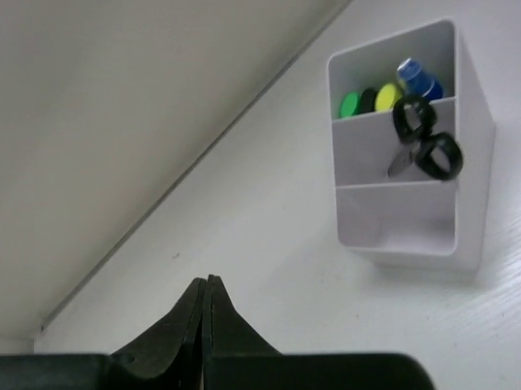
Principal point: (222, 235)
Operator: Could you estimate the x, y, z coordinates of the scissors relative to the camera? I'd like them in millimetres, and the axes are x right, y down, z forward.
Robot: (136, -65, 262)
